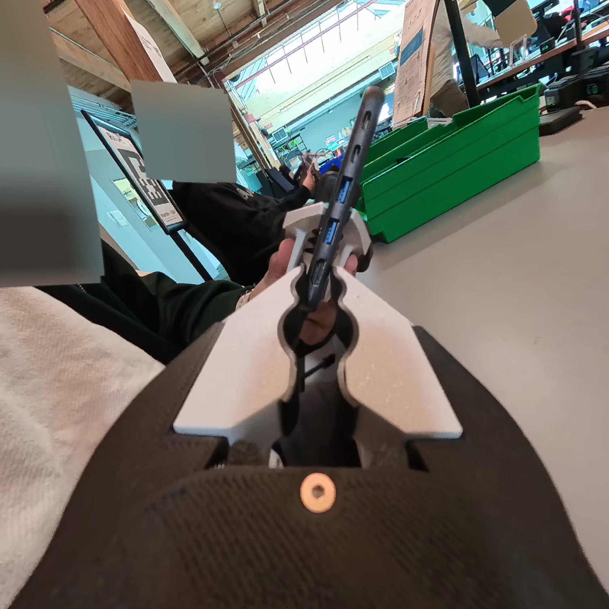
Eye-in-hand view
Tell me the distance between the surface at column 223, row 299 and the surface at column 282, row 301. I need it in centimetres. Answer: 28.5cm or so.
Straight-line distance, the surface at column 278, row 203 to the surface at column 566, row 302? I need it in centimetres. Answer: It's about 112.9cm.
Which is the more distant of the surface at column 278, row 203 and the surface at column 282, row 301? Answer: Probably the surface at column 278, row 203.
If I drew a straight line from the surface at column 255, row 408 to the surface at column 227, row 237, how long would it be? I need it in centimetres. Answer: About 109.1cm apart.
